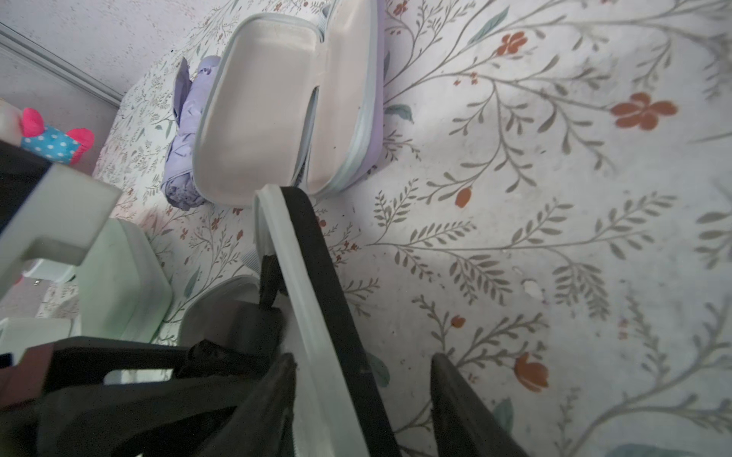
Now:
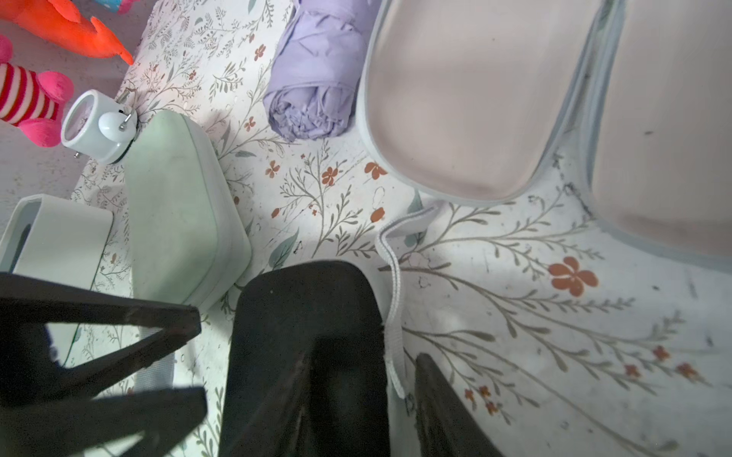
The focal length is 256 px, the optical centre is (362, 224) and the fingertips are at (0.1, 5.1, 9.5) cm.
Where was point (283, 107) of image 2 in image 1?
[173, 190]
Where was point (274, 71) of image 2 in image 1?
[165, 171]
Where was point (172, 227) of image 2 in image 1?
[108, 288]
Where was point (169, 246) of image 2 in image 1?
[107, 301]
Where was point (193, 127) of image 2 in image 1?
[128, 224]
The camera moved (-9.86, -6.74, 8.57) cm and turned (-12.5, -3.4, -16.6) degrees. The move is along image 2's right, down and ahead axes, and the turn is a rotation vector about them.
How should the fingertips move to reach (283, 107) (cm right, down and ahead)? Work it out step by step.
Match in image 1: (173, 190)
Lens distortion: small
Without the rotation = (173, 190) rotated by (12.5, 3.4, 16.6) degrees = (208, 80)
Parallax in x = 208 - 283 = -75 px
Pixels from centre = 208 - 362 = -154 px
Depth = (focal length * move right - pixels from centre * move ahead) / parallax = (256 * (-9.86) - (-154) * 8.57) / (-75) = (-2524.16 - (-1319.78)) / (-75) = -1204.38 / (-75) = 16.1 cm
Right of the camera ~ -5.0 cm
Down from the camera ~ -6.8 cm
Offset = (right, down, depth) - fingertips = (-5.0, -6.8, 16.1) - (0.1, 5.1, 9.5) = (-5.1, -11.9, 6.6) cm
Between the fingers? no
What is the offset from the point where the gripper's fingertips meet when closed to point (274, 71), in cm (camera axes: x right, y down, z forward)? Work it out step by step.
Match in image 1: (165, 171)
Lens distortion: small
Without the rotation = (165, 171) rotated by (12.5, 3.4, 16.6) degrees = (203, 56)
Parallax in x = 203 - 274 = -71 px
Pixels from centre = 203 - 362 = -159 px
Depth = (focal length * move right - pixels from centre * move ahead) / parallax = (256 * (-9.86) - (-159) * 8.57) / (-71) = (-2524.16 - (-1362.63)) / (-71) = -1161.53 / (-71) = 16.4 cm
Right of the camera ~ -5.6 cm
Down from the camera ~ -9.2 cm
Offset = (right, down, depth) - fingertips = (-5.6, -9.2, 16.4) - (0.1, 5.1, 9.5) = (-5.7, -14.3, 6.9) cm
Between the fingers? no
